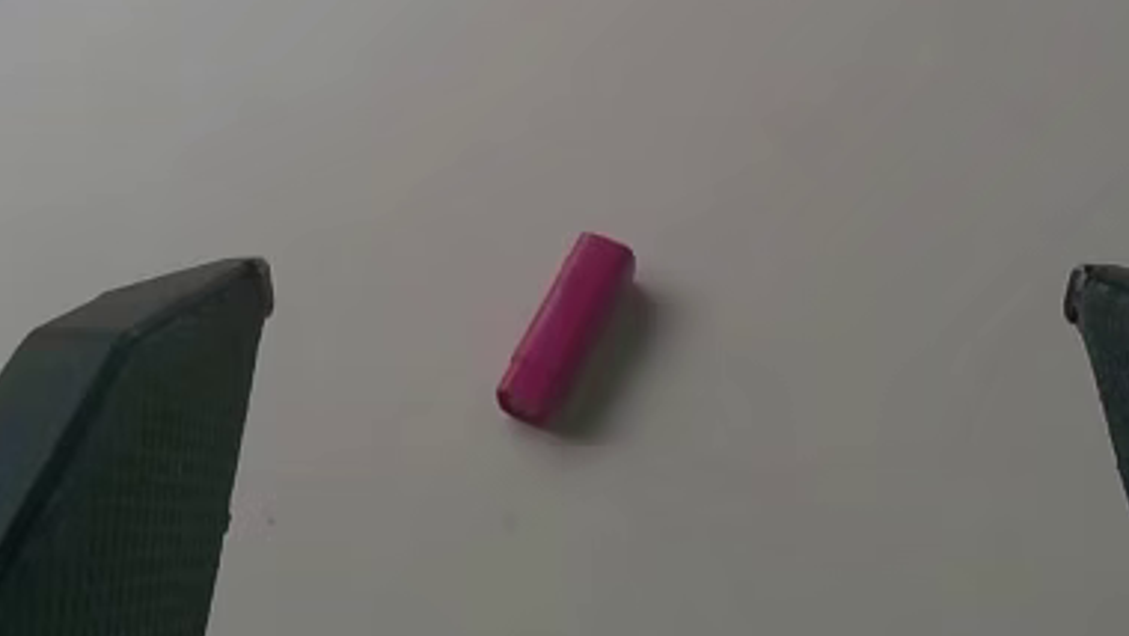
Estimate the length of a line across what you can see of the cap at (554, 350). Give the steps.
True span ≈ 3.5 cm
Edge pixels: (517, 420), (613, 242)
Apparent span = sqrt((613 - 517)^2 + (420 - 242)^2) = 202 px
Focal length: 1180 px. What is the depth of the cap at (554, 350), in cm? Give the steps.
Depth = focal length * true span / apparent span = 1180 * 3.5 / 202 = 20.4 cm
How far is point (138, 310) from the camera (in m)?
0.080
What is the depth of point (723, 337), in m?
0.195
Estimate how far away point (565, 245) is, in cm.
20.8
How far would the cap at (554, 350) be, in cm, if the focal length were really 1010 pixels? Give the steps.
Depth = focal length * true span / apparent span = 1010 * 3.5 / 202 = 17.5 cm
